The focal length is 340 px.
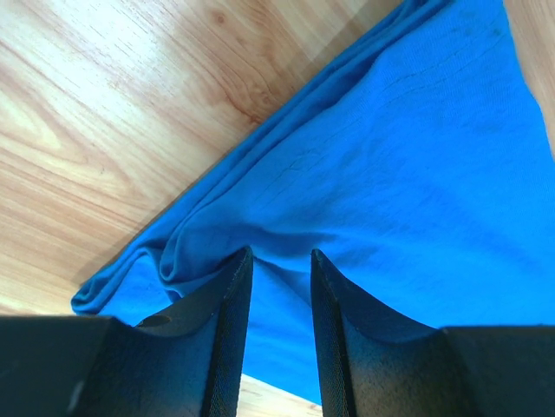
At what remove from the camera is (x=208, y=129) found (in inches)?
4.77

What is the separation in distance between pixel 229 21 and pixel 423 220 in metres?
0.11

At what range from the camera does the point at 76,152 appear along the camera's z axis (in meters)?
0.12

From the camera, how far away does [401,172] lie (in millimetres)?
137

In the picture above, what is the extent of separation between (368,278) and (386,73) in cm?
10.4

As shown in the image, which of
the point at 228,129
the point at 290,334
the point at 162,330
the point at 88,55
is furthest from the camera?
the point at 290,334

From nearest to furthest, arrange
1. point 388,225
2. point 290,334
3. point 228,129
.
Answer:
1. point 228,129
2. point 388,225
3. point 290,334

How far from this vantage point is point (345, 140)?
12.3 cm

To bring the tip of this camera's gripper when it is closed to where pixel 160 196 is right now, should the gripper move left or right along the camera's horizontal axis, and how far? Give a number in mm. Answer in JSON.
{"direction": "left", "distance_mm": 49}

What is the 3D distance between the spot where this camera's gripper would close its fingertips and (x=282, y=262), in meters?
0.01

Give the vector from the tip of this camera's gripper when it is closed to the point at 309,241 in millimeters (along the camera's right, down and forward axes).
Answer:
(13, -7, 7)

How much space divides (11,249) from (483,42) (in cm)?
20.0

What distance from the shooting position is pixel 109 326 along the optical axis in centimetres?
3.3

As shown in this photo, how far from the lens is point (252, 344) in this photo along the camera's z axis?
0.22 metres

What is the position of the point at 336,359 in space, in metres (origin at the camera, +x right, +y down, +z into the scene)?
(0.012, 0.034, 0.077)

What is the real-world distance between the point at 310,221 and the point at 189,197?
0.05 meters

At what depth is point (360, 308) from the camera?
8.5 cm

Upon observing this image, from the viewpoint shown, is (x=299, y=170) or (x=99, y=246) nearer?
(x=299, y=170)

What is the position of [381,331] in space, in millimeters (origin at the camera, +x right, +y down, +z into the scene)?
(20, 24, 68)

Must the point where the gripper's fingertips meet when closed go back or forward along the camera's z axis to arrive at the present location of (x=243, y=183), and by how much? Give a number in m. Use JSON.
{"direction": "back", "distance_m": 0.019}

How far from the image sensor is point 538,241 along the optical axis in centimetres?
17.2

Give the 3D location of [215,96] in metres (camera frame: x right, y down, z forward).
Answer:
(-0.023, -0.038, 0.114)

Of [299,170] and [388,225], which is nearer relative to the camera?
[299,170]

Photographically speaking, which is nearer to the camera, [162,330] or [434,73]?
[162,330]

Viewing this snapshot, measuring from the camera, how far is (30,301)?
0.17m

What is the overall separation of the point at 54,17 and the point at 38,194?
67 mm
